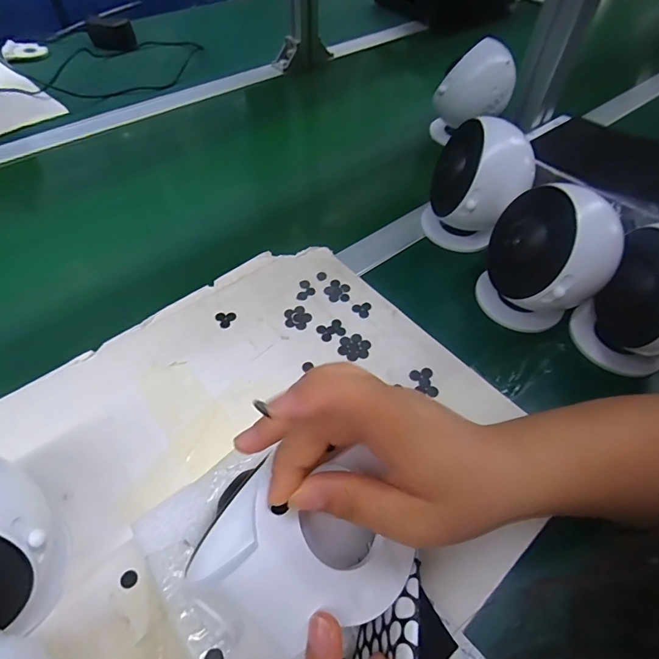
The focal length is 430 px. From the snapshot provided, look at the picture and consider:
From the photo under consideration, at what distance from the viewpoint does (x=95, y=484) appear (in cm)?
31.8

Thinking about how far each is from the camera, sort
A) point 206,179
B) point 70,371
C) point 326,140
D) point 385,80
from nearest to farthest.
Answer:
1. point 70,371
2. point 326,140
3. point 385,80
4. point 206,179

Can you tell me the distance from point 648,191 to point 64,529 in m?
0.73

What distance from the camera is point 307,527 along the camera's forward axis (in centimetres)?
20.1

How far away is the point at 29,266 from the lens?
3.504 ft

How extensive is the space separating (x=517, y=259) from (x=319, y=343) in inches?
7.46

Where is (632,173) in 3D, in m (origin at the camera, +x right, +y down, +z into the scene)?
(0.394, -0.203, 0.561)

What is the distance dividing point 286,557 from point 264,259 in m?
0.33

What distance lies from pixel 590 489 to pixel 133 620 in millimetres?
278

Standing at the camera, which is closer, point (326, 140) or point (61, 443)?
point (61, 443)

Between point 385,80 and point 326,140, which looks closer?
point 326,140

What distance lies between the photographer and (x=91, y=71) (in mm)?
714

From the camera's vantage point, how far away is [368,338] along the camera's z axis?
406mm

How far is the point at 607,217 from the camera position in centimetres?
35.1

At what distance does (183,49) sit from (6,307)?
785 millimetres

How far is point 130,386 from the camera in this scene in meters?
0.37

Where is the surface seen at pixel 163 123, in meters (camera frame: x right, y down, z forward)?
(-0.434, -0.537, 1.126)

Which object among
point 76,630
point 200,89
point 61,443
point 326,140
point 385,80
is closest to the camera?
point 76,630

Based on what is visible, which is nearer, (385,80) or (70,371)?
(70,371)

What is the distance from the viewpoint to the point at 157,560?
257 millimetres

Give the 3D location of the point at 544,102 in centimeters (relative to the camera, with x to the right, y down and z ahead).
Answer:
(25.0, -26.4, 50.1)

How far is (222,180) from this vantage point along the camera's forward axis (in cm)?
126.9

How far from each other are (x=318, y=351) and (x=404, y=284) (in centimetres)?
21.5
